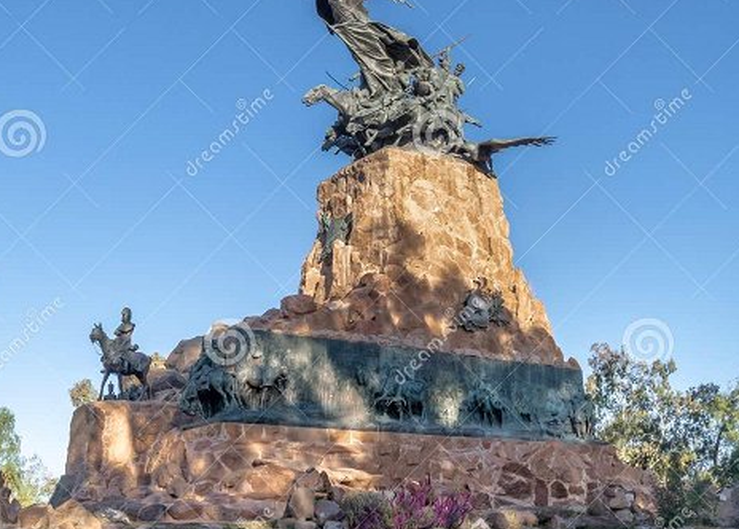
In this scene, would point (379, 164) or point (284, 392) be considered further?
point (379, 164)

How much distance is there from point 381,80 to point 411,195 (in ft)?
15.7

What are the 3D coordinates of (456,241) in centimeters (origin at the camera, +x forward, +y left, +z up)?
(2453, -223, 60)

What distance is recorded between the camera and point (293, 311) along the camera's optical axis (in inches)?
890

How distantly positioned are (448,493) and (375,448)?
2246 millimetres

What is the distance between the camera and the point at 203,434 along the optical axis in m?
18.8

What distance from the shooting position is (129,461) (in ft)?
66.8

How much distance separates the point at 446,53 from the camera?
28251 millimetres

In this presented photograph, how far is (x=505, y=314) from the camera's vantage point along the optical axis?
2418 centimetres

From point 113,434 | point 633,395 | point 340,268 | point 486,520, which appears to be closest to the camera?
point 486,520

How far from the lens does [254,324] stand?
22043 mm

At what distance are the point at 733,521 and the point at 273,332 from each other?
1138cm

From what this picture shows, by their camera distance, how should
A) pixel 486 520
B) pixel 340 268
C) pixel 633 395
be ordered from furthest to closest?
pixel 633 395
pixel 340 268
pixel 486 520

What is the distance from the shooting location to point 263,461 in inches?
706

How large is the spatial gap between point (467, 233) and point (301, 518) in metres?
12.1

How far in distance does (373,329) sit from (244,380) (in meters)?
3.81

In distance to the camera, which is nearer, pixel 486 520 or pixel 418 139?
pixel 486 520

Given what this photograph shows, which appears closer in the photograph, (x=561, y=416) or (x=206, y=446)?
(x=206, y=446)

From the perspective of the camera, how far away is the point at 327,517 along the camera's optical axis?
14.0m

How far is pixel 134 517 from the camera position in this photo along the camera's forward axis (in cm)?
1542

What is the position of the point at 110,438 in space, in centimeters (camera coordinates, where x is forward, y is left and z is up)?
(2054, 563, -379)

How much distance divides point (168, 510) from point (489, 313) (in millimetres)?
10665

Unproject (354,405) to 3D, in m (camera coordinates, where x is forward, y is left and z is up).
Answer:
(20.48, 0.33, -3.03)
